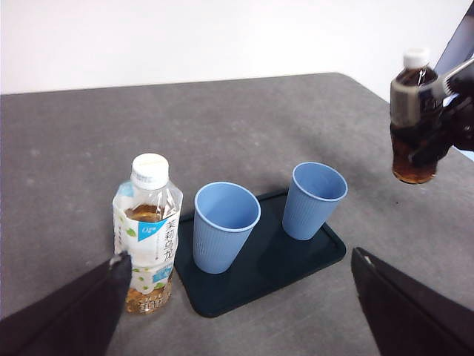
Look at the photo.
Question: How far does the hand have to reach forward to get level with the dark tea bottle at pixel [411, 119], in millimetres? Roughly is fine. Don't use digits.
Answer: Three hundred forty-two millimetres

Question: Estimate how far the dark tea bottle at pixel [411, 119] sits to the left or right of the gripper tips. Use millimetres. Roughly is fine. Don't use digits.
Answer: Two hundred twenty-three millimetres right

